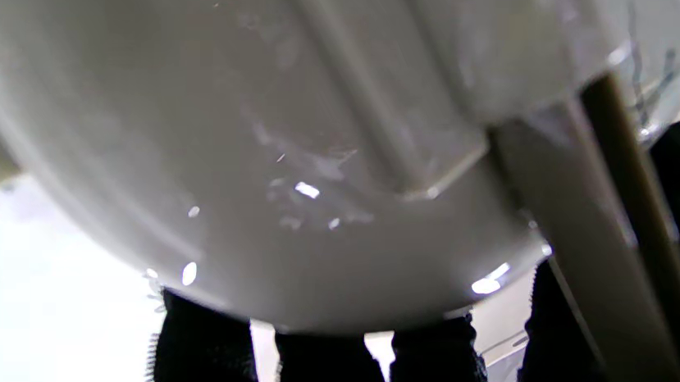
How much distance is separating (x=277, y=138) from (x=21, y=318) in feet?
1.494

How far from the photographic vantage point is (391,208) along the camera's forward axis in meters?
0.061

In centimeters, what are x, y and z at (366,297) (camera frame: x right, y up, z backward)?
(0.4, -1.6, -6.9)

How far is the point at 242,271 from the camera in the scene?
6.7 cm

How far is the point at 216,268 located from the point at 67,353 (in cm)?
43.5

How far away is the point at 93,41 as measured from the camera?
5.7 cm

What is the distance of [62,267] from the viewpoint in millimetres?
403

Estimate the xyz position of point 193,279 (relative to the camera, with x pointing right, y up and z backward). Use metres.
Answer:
(-0.021, -0.013, -0.068)

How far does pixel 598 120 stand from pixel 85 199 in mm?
69

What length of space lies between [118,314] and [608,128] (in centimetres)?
43.6

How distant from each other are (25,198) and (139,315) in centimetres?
13.0

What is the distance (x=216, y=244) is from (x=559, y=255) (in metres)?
0.047

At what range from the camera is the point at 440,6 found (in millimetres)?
51

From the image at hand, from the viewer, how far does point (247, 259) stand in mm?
66

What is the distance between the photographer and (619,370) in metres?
0.058

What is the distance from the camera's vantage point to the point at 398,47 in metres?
0.052

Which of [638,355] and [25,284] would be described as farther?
[25,284]

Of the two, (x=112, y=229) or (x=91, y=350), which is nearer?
(x=112, y=229)

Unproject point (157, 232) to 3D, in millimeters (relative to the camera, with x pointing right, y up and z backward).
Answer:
(-25, -6, -66)

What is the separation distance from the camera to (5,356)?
0.423 meters
